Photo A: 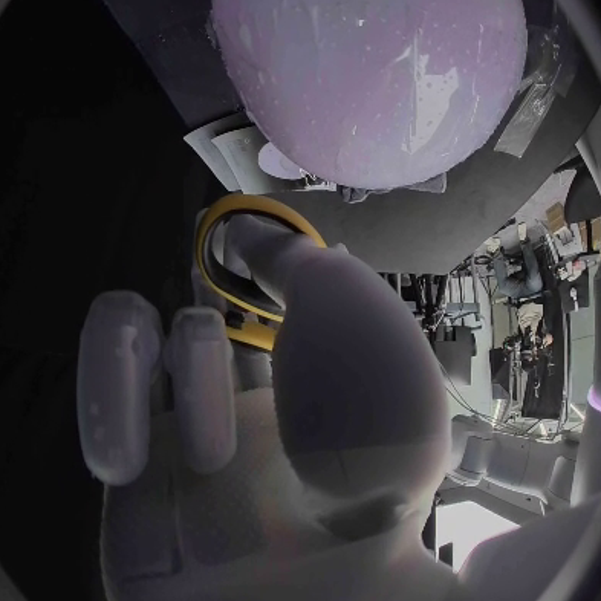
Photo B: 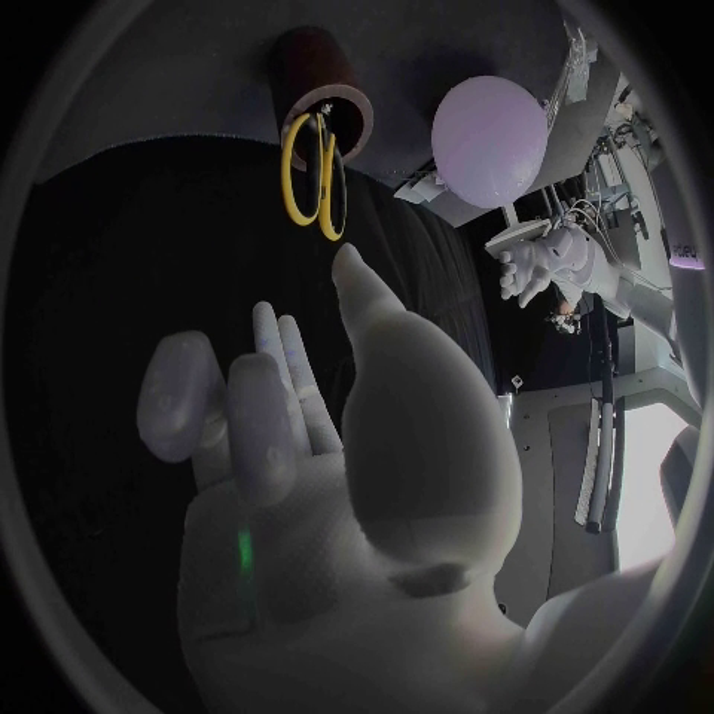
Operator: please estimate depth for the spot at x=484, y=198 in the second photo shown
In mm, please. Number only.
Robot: 214
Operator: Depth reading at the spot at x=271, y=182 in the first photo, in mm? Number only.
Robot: 331
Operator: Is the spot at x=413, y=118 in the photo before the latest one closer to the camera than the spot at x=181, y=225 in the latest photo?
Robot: Yep.
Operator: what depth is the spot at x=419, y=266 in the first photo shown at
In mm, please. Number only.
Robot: 569
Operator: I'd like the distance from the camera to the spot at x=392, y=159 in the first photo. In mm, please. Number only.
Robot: 81
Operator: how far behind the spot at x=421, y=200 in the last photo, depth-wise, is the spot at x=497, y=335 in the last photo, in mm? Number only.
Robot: 1960
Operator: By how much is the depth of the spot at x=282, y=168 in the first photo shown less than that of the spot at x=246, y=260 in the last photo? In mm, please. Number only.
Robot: 168
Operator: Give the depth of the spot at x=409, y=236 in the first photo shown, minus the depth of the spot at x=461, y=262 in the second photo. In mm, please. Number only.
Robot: -1426
